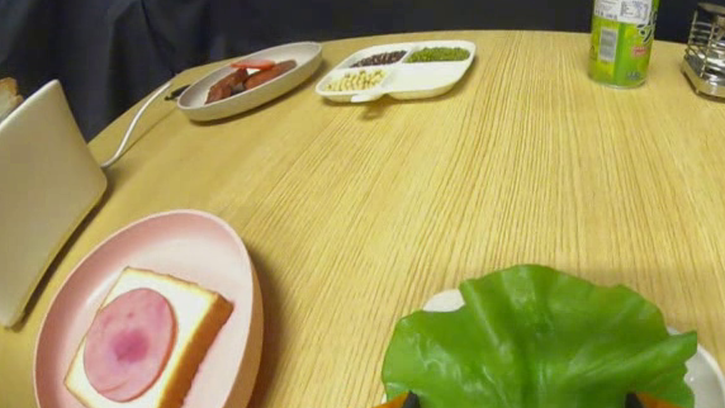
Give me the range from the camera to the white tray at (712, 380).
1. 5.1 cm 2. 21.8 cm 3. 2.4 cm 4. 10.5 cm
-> 4.
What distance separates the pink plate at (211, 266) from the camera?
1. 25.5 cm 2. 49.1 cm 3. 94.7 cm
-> 1.
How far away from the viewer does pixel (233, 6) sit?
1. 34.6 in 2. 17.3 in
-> 1.
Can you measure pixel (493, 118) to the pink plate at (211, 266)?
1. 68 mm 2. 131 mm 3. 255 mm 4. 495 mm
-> 3.
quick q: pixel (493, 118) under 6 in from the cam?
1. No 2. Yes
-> 1.
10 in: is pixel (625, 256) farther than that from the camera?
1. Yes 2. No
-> 2.
